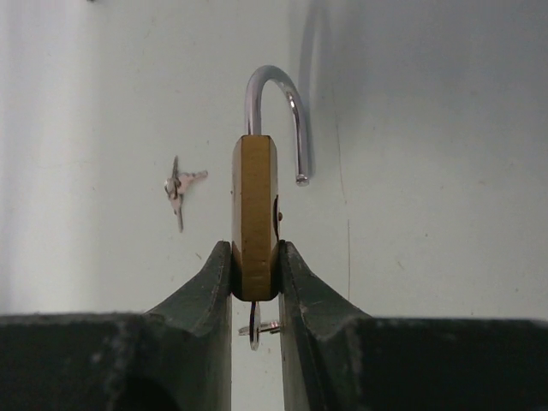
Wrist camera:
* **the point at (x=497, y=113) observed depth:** 16.1 centimeters
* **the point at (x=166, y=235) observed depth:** 29.4 centimeters
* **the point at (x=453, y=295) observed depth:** 17.3 centimeters
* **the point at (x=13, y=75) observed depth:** 47.7 centimeters
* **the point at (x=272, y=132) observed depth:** 23.0 centimeters
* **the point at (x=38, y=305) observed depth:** 44.3 centimeters
